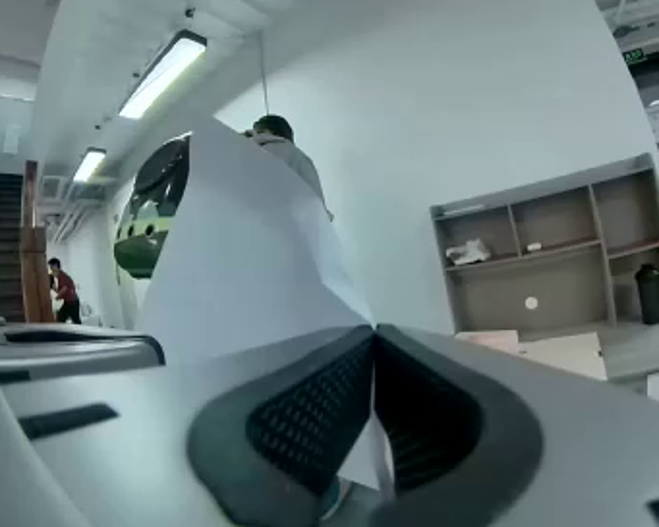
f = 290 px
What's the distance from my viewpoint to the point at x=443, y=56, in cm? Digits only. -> 106.9
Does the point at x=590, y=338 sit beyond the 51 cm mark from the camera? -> yes
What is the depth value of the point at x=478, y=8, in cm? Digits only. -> 90.2
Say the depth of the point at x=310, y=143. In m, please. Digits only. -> 1.641
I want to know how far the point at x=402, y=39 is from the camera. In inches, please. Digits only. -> 46.0
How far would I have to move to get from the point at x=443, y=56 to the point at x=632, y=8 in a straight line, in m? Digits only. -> 2.373
